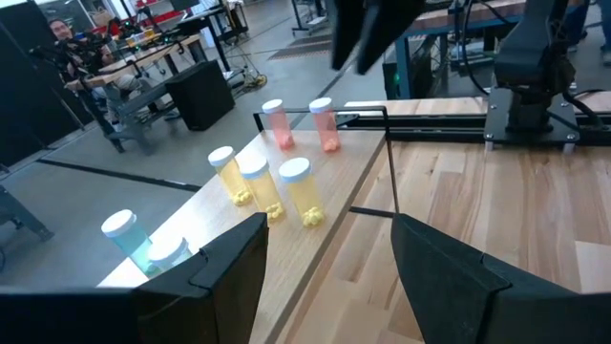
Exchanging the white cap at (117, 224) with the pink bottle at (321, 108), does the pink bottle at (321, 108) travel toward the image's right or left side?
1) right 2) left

2

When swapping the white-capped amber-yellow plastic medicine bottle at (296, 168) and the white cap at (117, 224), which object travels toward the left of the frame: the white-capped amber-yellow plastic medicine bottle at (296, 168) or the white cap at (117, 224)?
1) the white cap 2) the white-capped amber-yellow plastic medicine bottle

2

